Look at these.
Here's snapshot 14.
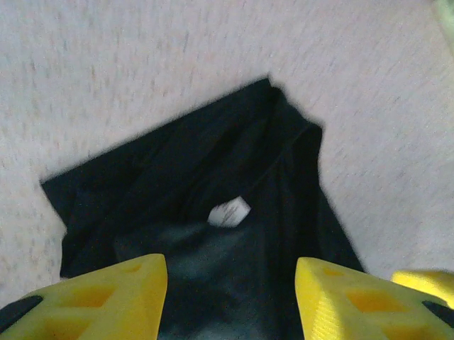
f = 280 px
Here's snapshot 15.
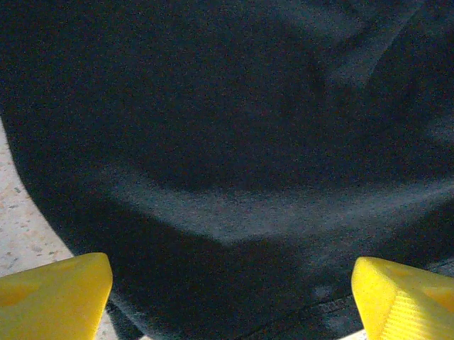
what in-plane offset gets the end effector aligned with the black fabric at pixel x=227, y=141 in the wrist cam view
left: 0.003 metres; up: 0.015 metres
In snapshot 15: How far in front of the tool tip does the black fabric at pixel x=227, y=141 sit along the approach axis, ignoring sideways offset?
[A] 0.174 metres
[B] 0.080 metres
B
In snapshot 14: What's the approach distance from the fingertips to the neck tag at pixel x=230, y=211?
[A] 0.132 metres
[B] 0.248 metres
A
